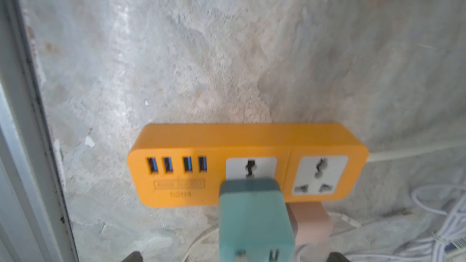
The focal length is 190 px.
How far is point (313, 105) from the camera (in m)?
0.141
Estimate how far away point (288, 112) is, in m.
0.142
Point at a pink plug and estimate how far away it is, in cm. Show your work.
Pixel: (312, 222)
Edges: (307, 202), (315, 243)
Span in the image = sqrt((315 - 307)^2 + (243 - 202)^2) = 42 px
Real span ≈ 3.2 cm
Depth = focal length * real span / span in the image = 190 * 3.2 / 42 = 14.5 cm
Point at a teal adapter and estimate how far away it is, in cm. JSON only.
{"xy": [254, 222], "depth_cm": 10.3}
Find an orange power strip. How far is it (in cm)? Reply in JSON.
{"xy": [247, 164], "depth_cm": 12.6}
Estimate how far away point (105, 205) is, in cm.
17.6
